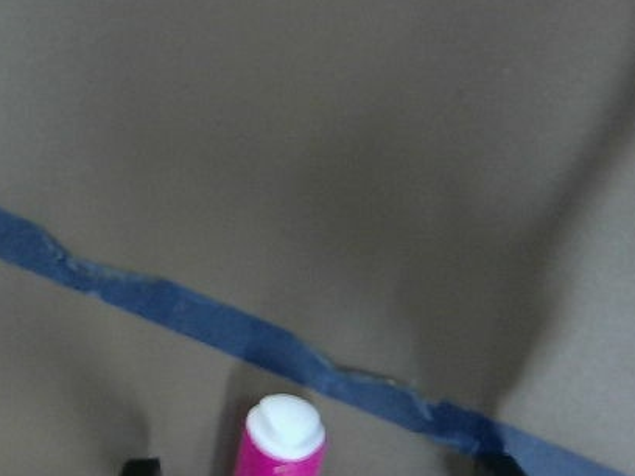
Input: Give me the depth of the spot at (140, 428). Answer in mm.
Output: 151
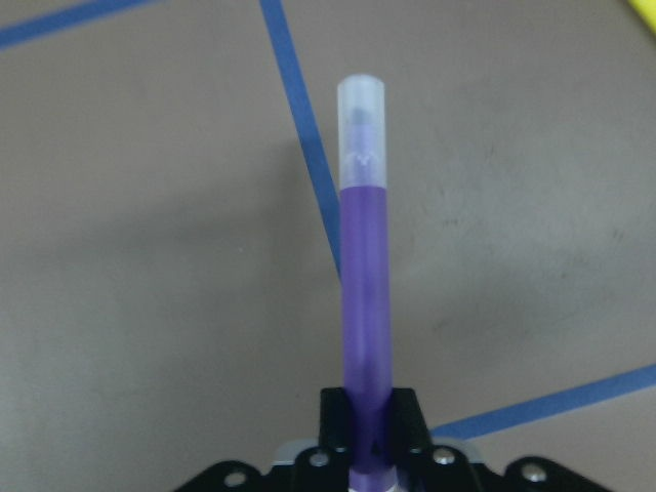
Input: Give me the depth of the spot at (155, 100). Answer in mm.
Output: 229
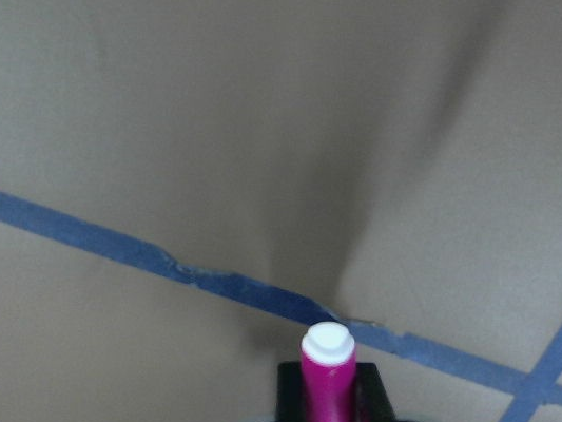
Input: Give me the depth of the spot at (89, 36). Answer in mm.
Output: 136
